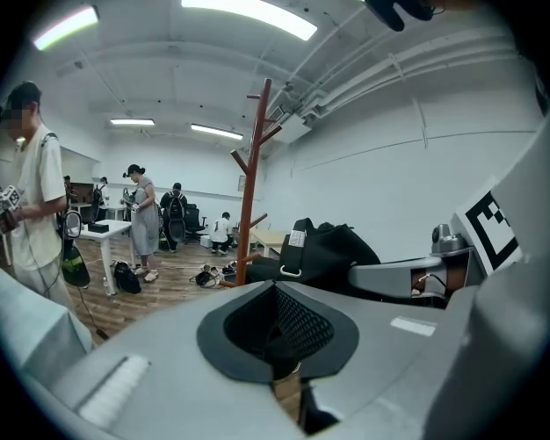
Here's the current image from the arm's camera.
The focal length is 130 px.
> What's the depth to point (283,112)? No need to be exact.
2.00 m
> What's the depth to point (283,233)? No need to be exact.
2.72 m
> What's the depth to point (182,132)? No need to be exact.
3.01 m
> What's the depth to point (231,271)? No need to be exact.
2.19 m
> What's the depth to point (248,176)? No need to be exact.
0.41 m
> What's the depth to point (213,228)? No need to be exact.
3.04 m
